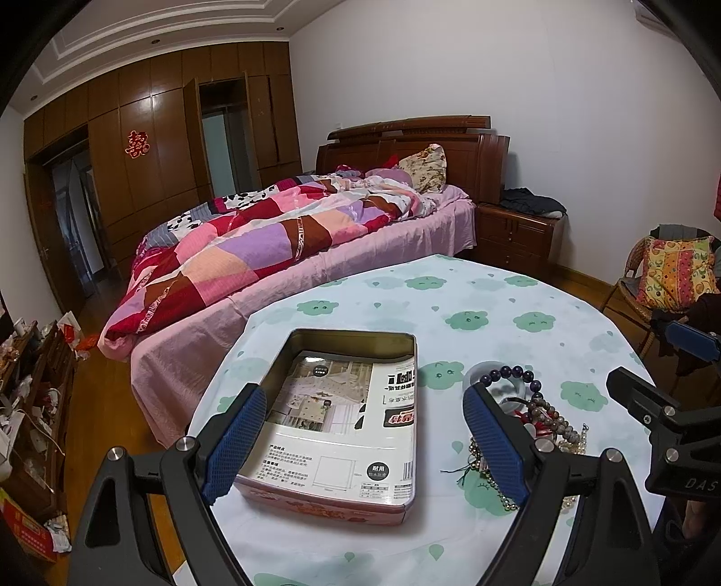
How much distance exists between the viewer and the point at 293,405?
27.5cm

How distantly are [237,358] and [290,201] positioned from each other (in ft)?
3.586

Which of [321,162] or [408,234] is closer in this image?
[408,234]

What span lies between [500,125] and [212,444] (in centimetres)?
209.7

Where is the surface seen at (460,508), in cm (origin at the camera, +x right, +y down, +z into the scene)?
(7.8, 15.7, 17.1)

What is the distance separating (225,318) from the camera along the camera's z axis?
77.6 cm

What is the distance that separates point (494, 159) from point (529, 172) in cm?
28.1

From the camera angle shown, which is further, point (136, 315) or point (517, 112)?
point (517, 112)

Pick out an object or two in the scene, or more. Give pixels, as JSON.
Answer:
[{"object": "open pink tin box", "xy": [408, 422]}]

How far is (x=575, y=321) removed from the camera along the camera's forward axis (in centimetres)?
33.0

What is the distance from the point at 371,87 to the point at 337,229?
193.8 centimetres

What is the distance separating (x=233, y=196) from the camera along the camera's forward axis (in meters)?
1.883

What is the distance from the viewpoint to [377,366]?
1.052ft

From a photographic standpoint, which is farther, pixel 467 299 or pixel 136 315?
pixel 136 315

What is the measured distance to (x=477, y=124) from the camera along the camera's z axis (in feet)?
4.642

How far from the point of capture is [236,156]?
301.3 centimetres

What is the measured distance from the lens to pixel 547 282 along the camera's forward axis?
1.447m

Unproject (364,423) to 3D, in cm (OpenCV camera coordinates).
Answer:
(0.1, 10.9, 25.4)
